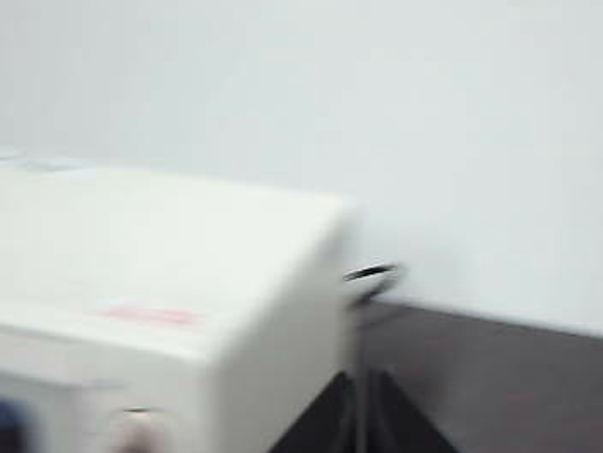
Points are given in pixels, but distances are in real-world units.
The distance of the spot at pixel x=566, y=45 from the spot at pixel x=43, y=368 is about 49.1 cm.
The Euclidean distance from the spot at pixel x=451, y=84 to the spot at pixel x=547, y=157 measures 10.9 cm.
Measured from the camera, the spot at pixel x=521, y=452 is 58.0 cm away.
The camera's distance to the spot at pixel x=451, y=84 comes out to 69.1 cm.
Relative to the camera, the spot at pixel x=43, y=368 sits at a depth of 37.1 cm.
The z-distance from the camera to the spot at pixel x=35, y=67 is 84.1 cm.
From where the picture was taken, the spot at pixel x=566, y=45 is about 64.3 cm away.
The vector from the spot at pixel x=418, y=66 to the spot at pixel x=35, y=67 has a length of 41.5 cm.
